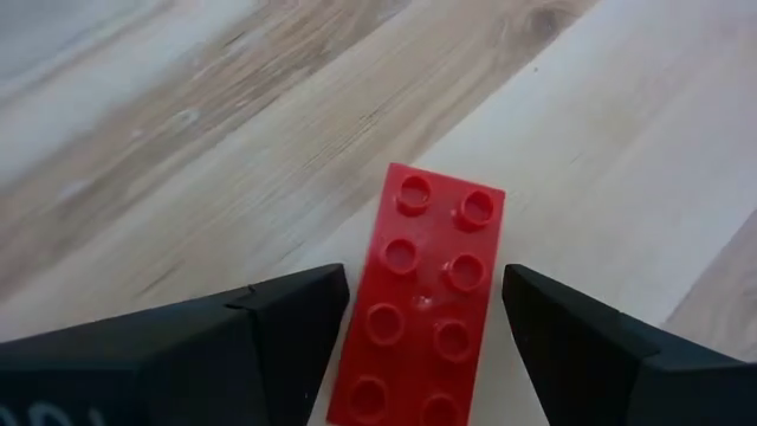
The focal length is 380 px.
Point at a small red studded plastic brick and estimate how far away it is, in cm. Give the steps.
Location: (406, 378)
Edges: (358, 292), (484, 321)
Apparent span = √((484 − 358)² + (321 − 292)²) = 129 px
Actual span ≈ 3.1 cm
Depth = focal length × actual span ÷ apparent span = 380 × 3.1 ÷ 129 = 9.1 cm
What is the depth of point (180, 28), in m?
0.111
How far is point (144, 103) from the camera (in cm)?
10.6
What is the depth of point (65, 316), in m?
0.094
